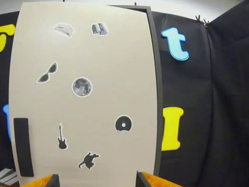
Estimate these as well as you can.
(1) Would you say the spot at pixel (124, 1) lies more than 2 meters from where the camera is? Return a boolean.
Solution: false
(2) Distance from the spot at pixel (9, 49) to the spot at pixel (198, 115)? Roughly is fine.
Solution: 1.19 meters
(3) which one closer to camera, the spot at pixel (198, 115) or the spot at pixel (6, 100)?
Solution: the spot at pixel (6, 100)
(4) how far away is the spot at pixel (124, 1) from the spot at pixel (179, 154)
Roughly is fine.
Solution: 1.20 meters
